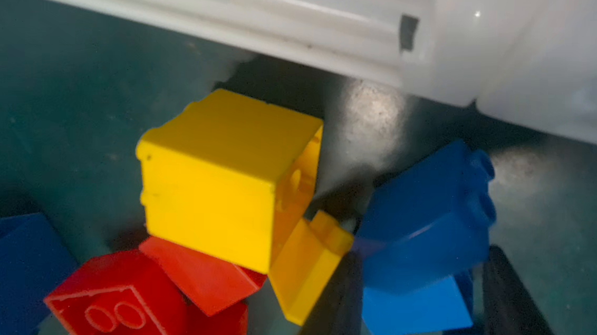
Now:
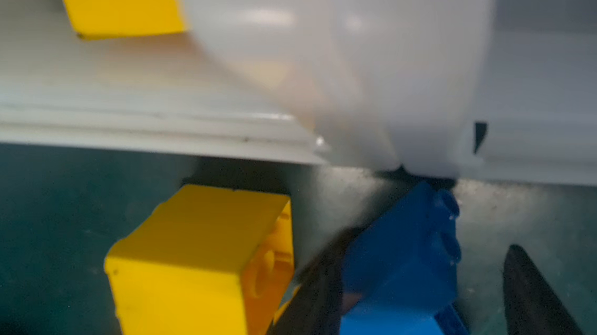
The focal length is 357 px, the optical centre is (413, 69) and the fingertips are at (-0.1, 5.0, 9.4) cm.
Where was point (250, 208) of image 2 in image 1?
[285, 124]
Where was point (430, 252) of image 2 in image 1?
[465, 210]
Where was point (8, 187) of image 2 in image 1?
[36, 57]
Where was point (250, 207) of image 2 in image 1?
[285, 123]
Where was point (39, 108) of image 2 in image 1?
out of view
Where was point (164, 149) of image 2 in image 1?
[218, 38]
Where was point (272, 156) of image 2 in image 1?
[336, 67]
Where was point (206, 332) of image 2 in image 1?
[228, 232]
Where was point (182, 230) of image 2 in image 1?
[219, 131]
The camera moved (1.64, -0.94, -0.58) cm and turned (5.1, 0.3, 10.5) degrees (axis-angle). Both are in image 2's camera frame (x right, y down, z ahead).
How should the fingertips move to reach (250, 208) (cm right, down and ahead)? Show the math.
In image 1: (285, 124)
Lens distortion: small
Without the rotation = (285, 124) rotated by (-5.1, -0.3, -10.5) degrees = (296, 180)
Parallax in x = 296 - 250 = 46 px
Pixels from centre = 296 - 413 = -117 px
Depth = (focal length * move right - pixels from centre * move ahead) / parallax = (357 * 1.64 - (-117) * (-0.58)) / 46 = (585.48 - 67.86) / 46 = 517.62 / 46 = 11.3 cm
Right of the camera: about -5.1 cm
Down from the camera: about 4.1 cm
Offset = (right, down, depth) - fingertips = (-5.1, 4.1, 11.3) - (-0.1, 5.0, 9.4) = (-5.0, -0.9, 1.9) cm
Between the fingers? no
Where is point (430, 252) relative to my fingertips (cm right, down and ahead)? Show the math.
In image 1: (465, 210)
Lens distortion: small
Without the rotation = (465, 210) rotated by (-5.1, -0.3, -10.5) degrees = (494, 235)
Parallax in x = 494 - 430 = 64 px
Pixels from centre = 494 - 413 = 81 px
Depth = (focal length * move right - pixels from centre * move ahead) / parallax = (357 * 1.64 - 81 * (-0.58)) / 64 = (585.48 - (-46.98)) / 64 = 632.46 / 64 = 9.9 cm
Right of the camera: about 0.5 cm
Down from the camera: about 4.8 cm
Offset = (right, down, depth) - fingertips = (0.5, 4.8, 9.9) - (-0.1, 5.0, 9.4) = (0.6, -0.2, 0.5) cm
Between the fingers? maybe
